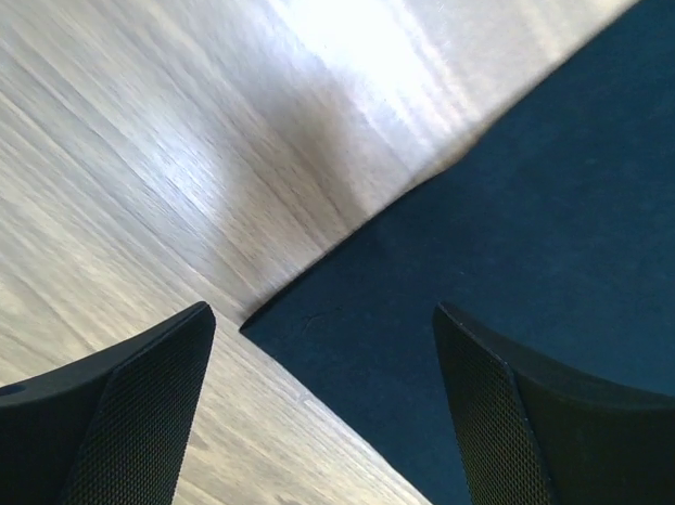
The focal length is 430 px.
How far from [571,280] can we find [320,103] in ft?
0.446

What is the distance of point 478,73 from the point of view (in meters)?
0.160

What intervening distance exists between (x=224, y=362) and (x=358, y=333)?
6.4cm

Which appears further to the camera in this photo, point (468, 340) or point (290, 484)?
point (290, 484)

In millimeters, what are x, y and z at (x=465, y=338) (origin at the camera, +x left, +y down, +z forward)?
(-34, 23, 113)

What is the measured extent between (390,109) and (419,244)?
0.186ft

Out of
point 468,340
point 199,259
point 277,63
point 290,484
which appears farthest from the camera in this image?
point 290,484

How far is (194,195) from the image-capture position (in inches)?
6.72

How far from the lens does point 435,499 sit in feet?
0.765

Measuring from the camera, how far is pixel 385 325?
195mm

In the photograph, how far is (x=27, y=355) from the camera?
19.1 centimetres

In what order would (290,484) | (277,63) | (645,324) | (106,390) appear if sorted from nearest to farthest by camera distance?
(106,390) → (277,63) → (645,324) → (290,484)

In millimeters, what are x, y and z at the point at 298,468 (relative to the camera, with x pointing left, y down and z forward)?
(20, 114, 221)

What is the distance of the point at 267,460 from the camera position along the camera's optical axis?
218 mm

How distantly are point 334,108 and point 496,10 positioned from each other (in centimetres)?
6.8

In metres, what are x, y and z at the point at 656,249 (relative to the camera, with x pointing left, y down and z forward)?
(-0.143, -0.001, 0.188)

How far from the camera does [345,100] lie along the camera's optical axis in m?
0.162

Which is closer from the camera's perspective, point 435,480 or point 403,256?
point 403,256

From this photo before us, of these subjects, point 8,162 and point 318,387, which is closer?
point 8,162

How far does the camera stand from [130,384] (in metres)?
0.092

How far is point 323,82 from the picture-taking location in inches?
6.26

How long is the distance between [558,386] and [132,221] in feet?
0.530

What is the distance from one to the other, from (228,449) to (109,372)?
5.88 inches
